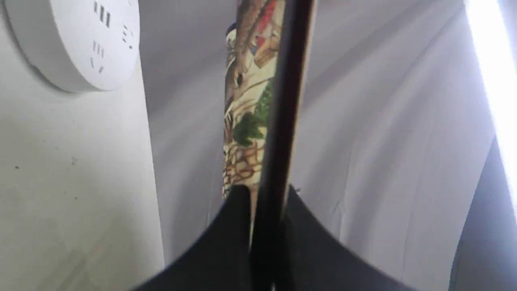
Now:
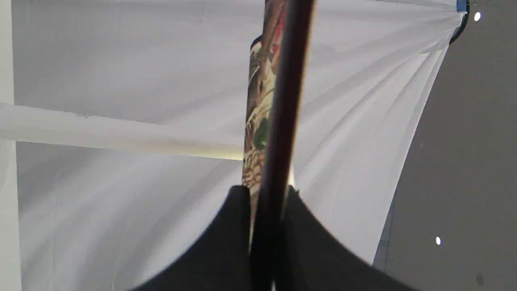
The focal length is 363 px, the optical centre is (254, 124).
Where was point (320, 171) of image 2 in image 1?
[417, 90]
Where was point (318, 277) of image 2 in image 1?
on the gripper
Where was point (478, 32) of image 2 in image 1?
out of view
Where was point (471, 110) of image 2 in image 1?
out of view
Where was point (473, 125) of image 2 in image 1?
out of view
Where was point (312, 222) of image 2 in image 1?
on the gripper
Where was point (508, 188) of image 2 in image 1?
out of view
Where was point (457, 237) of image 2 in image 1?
out of view
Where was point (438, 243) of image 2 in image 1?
out of view
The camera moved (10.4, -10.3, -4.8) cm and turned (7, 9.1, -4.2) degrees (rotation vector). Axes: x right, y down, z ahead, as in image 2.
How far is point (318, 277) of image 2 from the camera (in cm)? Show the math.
Match in image 1: it moves with the camera, so can't triangulate
Depth ≈ 6.6 cm
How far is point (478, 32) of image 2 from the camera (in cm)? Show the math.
Match in image 1: out of view, so can't triangulate
Depth ≈ 139.3 cm
